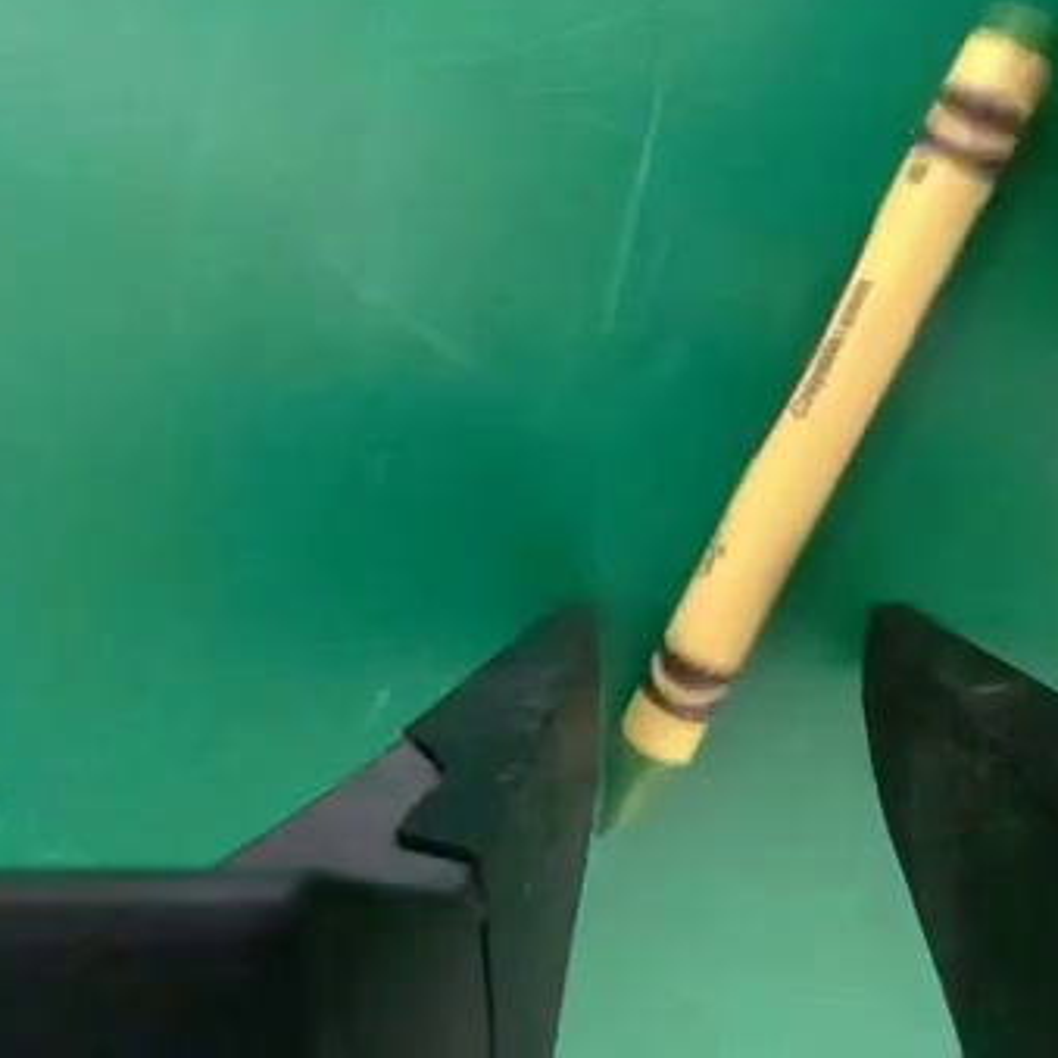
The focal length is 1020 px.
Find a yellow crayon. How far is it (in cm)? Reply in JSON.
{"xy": [994, 85], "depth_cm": 8.9}
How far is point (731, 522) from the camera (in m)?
0.100
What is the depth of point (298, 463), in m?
0.107
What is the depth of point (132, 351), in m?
0.105
